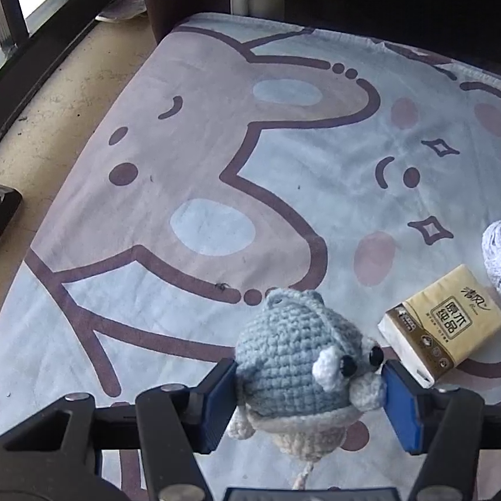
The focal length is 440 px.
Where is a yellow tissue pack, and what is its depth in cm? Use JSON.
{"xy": [436, 327], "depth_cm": 26.6}
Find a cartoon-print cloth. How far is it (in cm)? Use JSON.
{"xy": [261, 156], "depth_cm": 35.2}
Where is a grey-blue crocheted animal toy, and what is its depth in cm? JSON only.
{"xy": [306, 367], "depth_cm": 13.3}
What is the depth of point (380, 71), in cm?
42.5
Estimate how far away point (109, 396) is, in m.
0.25
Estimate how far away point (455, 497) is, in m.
0.06
